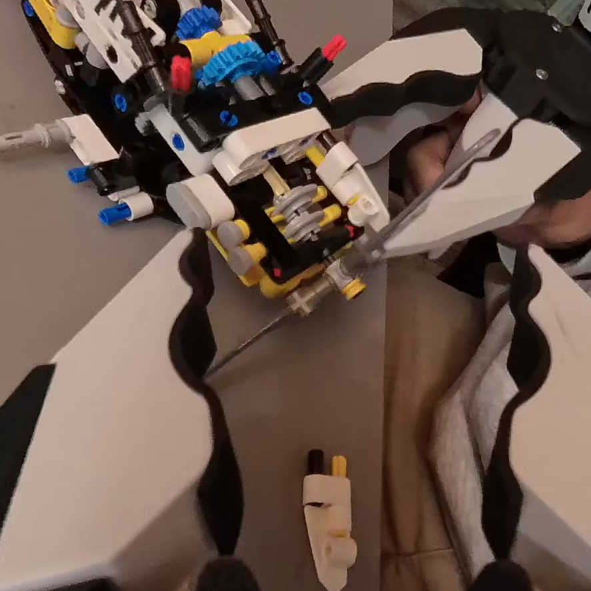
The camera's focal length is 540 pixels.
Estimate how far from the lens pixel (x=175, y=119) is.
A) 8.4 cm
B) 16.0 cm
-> B)
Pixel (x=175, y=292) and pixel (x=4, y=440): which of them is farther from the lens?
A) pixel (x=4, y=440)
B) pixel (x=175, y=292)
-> B)
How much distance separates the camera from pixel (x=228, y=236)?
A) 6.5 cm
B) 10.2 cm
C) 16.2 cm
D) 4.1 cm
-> C)
